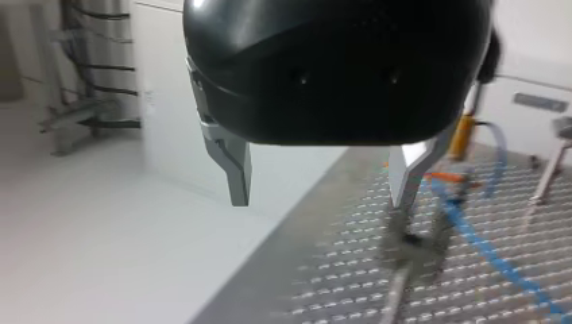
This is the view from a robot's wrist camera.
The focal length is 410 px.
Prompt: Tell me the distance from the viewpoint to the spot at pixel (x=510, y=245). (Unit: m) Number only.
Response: 0.431

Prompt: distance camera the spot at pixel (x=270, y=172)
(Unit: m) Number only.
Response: 1.475

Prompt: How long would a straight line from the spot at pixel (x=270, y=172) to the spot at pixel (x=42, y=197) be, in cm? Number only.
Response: 86.8

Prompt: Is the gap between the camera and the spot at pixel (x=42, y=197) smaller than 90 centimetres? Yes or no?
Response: No.

